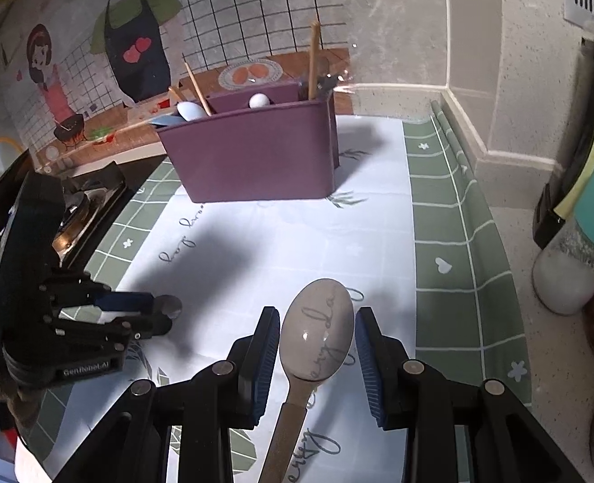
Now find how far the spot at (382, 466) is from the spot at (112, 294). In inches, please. 9.2 in
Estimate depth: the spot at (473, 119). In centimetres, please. 23.8 cm
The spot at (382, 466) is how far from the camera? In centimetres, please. 11.8 cm
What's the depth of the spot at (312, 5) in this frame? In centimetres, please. 28.7 cm
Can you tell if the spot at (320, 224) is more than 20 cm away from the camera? yes
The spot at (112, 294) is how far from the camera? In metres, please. 0.192 m
